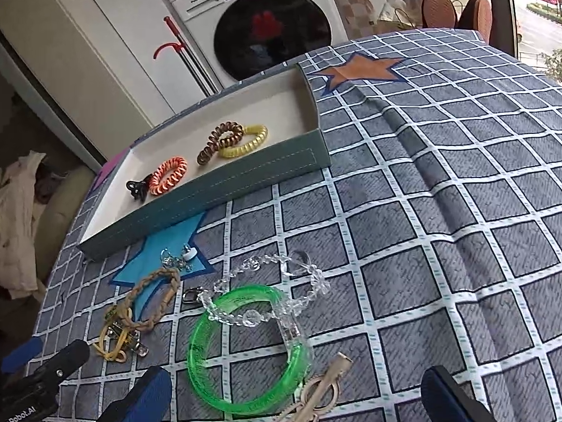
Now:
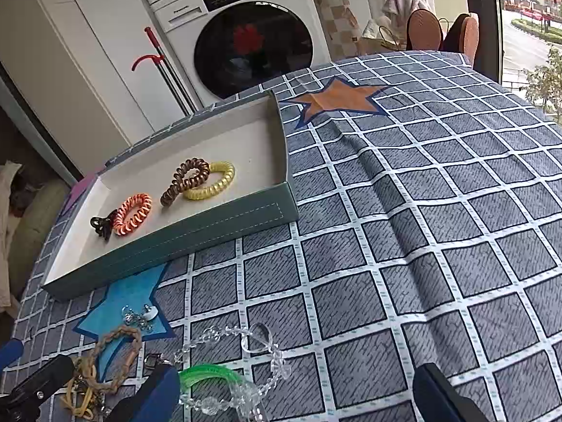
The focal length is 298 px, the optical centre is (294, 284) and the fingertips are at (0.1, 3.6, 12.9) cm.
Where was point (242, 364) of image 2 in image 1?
[282, 287]
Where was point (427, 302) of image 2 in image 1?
[452, 225]
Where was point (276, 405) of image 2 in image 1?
[315, 321]
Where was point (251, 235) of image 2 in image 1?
[287, 180]
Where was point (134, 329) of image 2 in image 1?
[173, 270]
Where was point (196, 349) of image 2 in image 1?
[235, 279]
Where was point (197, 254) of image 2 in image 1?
[235, 200]
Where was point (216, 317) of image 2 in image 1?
[255, 250]
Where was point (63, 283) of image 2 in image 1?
[99, 240]
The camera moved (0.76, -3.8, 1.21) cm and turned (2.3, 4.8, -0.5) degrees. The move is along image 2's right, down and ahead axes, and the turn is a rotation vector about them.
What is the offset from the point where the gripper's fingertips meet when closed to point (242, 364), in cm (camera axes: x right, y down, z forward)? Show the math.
In image 1: (282, 287)
Lens distortion: small
With the camera's turn undone = (282, 287) rotated by (-2.3, -4.8, 0.5) degrees = (257, 299)
Shift in y = 299 − 364 = -65 px
Pixels from centre = 299 − 284 = 15 px
Depth = (focal length × move down − pixels from centre × move ahead) ÷ shift = (298 × (-3.8) − 15 × 1.21) ÷ (-65) = (-1132.4 − 18.15) ÷ (-65) = -1150.55 ÷ (-65) = 17.7 cm
Right of the camera ≈ -3.2 cm
Down from the camera ≈ 4.9 cm
From the fingertips = (right, down, depth) − fingertips = (-3.2, 4.9, 17.7) − (0.1, 3.6, 12.9) = (-3.3, 1.3, 4.8) cm
Would the fingertips close on that exact spot? no
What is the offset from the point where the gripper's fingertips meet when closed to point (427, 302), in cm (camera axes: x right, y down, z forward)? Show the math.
In image 1: (452, 225)
Lens distortion: too large to triangulate
Depth ≈ 15.6 cm
Right of the camera ≈ 7.4 cm
Down from the camera ≈ 1.0 cm
From the fingertips = (right, down, depth) − fingertips = (7.4, 1.0, 15.6) − (0.1, 3.6, 12.9) = (7.3, -2.6, 2.7) cm
Would the fingertips close on that exact spot? no
